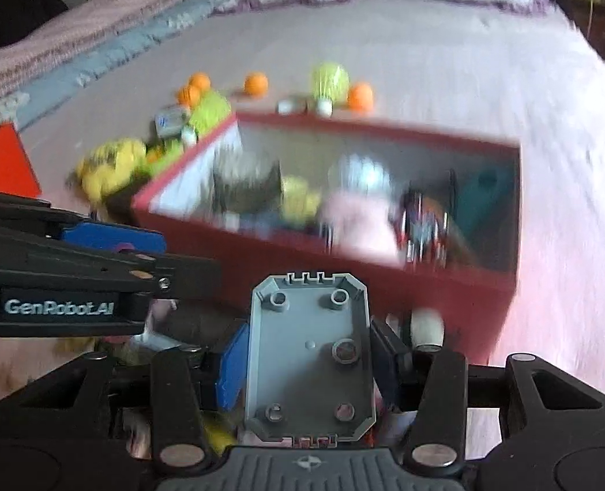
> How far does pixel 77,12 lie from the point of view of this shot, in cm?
roughly 112.9 cm
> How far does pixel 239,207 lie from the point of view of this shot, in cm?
roughly 34.8 cm
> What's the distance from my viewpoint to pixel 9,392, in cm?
roughly 28.5 cm
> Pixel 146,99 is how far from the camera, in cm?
roughly 76.4 cm
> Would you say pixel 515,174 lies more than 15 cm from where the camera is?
yes
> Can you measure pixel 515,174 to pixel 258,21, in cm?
roughly 111.6 cm
